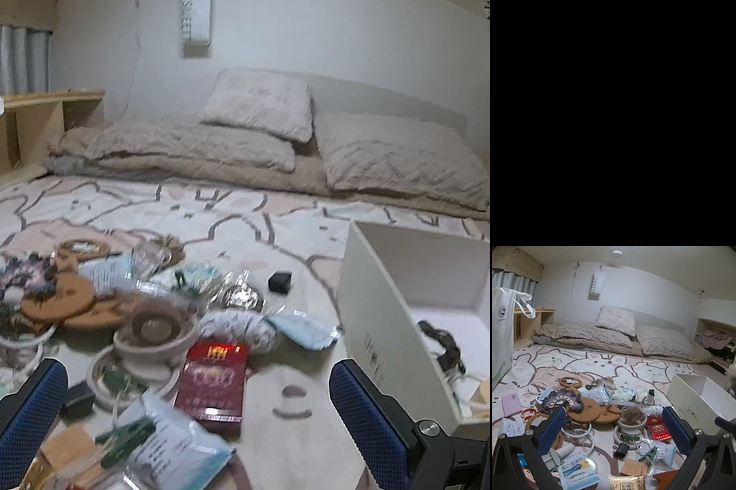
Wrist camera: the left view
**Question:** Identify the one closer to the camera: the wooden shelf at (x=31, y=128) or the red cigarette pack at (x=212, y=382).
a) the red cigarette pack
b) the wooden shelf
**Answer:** a

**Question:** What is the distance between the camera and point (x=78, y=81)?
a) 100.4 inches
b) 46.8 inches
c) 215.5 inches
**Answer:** b

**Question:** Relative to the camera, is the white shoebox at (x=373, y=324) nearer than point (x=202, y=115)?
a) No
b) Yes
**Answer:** b

